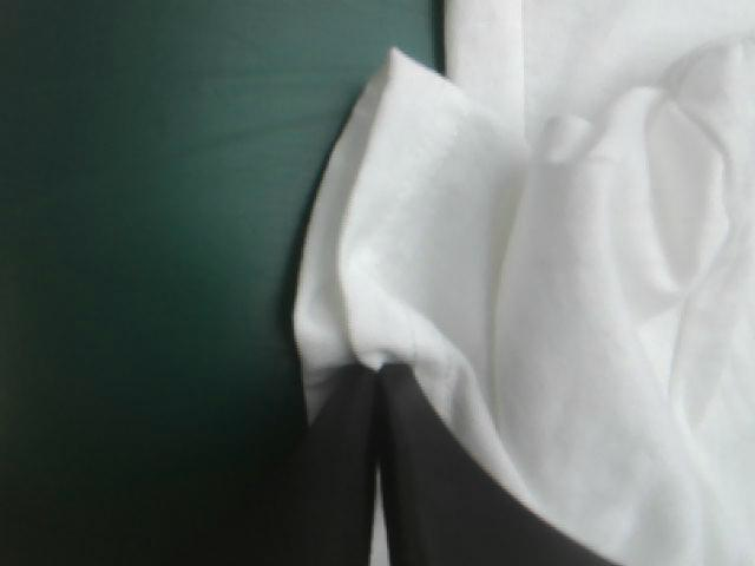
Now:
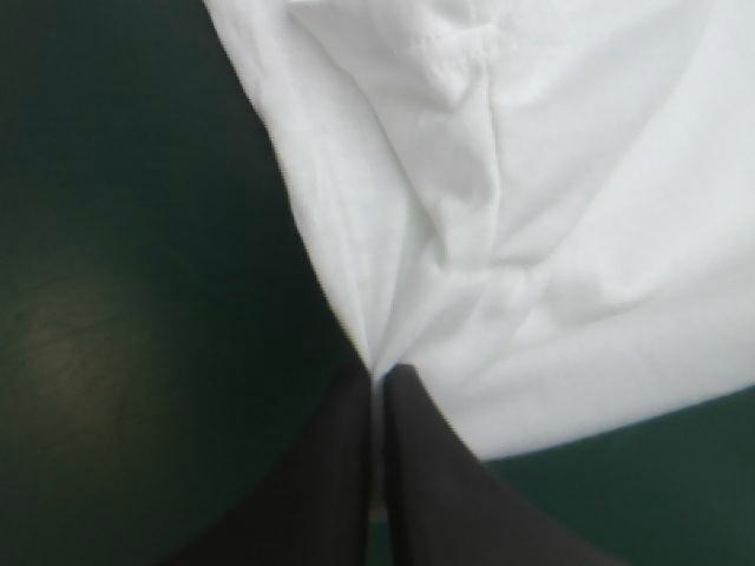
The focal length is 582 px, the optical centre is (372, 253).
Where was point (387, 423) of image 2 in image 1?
on the gripper
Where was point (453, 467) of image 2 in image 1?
on the gripper
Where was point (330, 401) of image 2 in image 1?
on the gripper
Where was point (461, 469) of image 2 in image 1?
on the gripper
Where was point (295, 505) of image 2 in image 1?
on the gripper
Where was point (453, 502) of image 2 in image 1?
on the gripper
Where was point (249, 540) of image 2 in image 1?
on the gripper
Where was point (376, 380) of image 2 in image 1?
on the gripper
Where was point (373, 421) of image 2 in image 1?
on the gripper
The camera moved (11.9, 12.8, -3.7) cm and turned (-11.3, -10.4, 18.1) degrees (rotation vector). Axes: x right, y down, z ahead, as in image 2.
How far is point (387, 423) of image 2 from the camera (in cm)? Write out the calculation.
Match in image 1: it moves with the camera, so can't triangulate
Depth ≈ 9.9 cm
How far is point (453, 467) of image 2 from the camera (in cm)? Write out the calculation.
Match in image 1: it moves with the camera, so can't triangulate
Depth ≈ 7.9 cm
